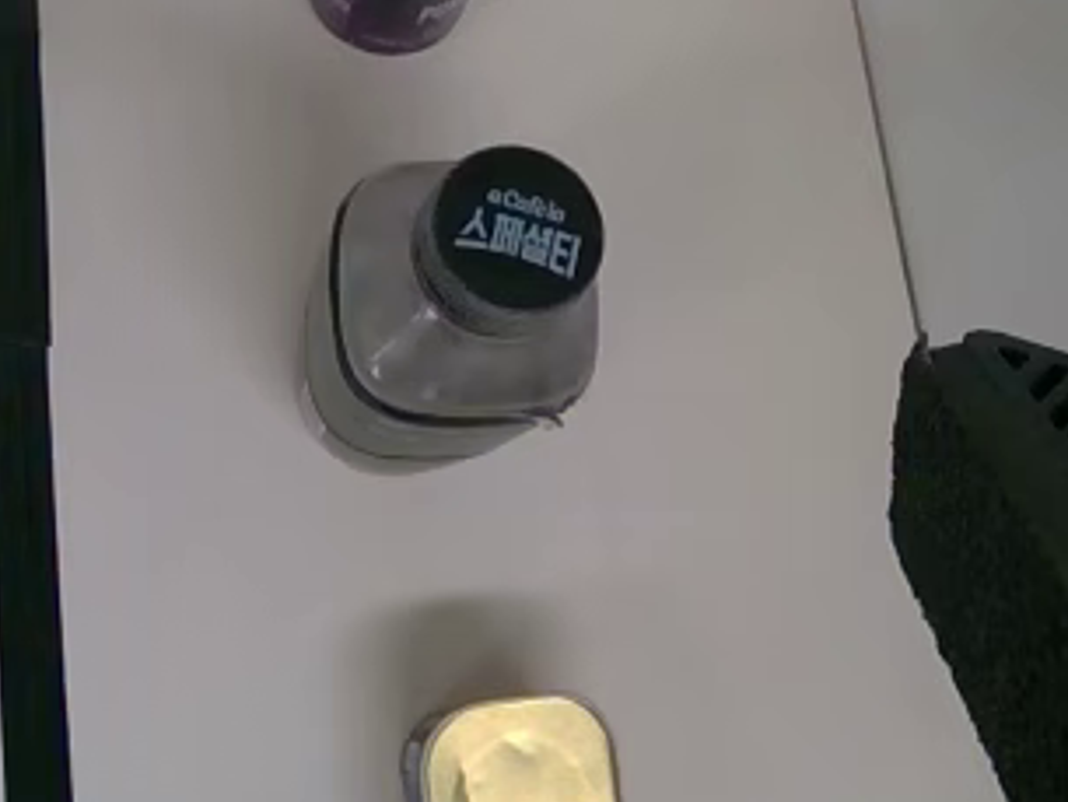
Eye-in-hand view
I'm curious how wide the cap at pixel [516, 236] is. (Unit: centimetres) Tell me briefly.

In reality, the cap at pixel [516, 236] is 4.0 centimetres wide.

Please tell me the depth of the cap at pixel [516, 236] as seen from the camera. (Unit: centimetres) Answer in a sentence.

The estimated depth of the cap at pixel [516, 236] from the camera is 29.7 centimetres.

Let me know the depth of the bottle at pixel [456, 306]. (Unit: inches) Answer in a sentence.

In this image, the depth of the bottle at pixel [456, 306] is roughly 11.7 inches.

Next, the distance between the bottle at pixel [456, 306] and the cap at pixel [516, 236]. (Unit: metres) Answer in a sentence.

The distance separating the bottle at pixel [456, 306] and the cap at pixel [516, 236] is roughly 0.020 metres.

